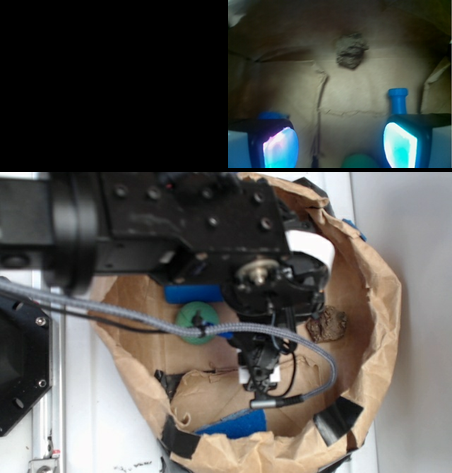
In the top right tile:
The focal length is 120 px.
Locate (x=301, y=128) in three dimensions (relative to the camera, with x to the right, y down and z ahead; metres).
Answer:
(-0.037, 0.048, 0.129)

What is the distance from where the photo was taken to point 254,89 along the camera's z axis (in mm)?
143

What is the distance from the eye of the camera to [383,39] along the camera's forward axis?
0.413ft

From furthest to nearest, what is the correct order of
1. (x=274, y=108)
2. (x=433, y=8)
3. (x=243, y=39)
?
(x=274, y=108) > (x=243, y=39) > (x=433, y=8)

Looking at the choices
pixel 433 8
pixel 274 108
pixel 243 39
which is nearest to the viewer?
pixel 433 8

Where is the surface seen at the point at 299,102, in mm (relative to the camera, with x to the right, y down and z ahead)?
(-41, 19, 134)

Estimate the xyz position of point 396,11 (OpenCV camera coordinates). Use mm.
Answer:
(56, -67, 98)

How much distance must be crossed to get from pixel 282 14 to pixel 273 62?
0.211 feet

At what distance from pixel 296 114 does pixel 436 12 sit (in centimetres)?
16.0

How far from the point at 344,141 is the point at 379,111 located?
4.9cm

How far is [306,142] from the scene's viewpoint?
12.6cm

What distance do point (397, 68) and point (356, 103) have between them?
6.0 centimetres

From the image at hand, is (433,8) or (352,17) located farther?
(352,17)

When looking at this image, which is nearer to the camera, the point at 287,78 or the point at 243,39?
the point at 243,39

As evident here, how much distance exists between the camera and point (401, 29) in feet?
0.38

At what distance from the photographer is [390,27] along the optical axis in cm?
11.6

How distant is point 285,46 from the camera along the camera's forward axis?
0.451 ft

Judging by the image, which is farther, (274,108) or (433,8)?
(274,108)

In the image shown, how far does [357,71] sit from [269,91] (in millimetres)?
110

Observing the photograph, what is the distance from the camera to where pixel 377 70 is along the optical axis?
12.8 cm

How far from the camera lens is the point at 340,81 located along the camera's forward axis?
13.2cm

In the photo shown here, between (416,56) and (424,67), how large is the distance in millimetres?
15

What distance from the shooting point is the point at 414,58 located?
0.406ft
